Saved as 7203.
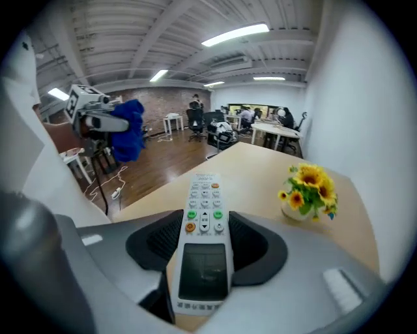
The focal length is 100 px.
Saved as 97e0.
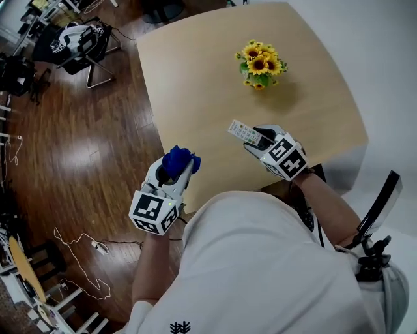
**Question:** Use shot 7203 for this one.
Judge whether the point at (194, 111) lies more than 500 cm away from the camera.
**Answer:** No.

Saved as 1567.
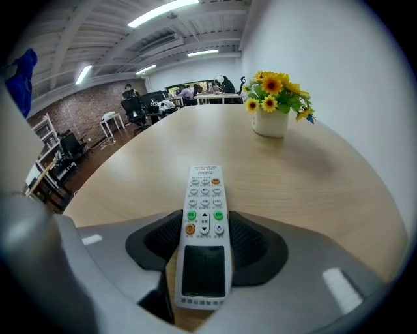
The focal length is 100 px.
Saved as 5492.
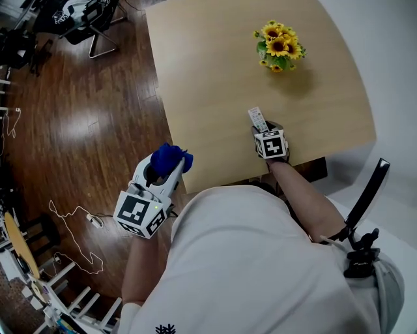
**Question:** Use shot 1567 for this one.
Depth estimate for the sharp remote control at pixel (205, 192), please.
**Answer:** 10 cm.

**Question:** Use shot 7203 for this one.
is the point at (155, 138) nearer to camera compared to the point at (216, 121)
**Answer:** No.

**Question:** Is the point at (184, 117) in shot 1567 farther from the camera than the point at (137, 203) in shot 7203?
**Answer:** Yes.

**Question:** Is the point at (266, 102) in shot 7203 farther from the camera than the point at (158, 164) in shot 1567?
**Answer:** Yes.

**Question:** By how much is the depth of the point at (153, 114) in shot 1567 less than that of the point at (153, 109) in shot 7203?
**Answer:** 240 cm.

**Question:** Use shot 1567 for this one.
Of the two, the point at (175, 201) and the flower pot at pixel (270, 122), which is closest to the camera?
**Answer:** The point at (175, 201).

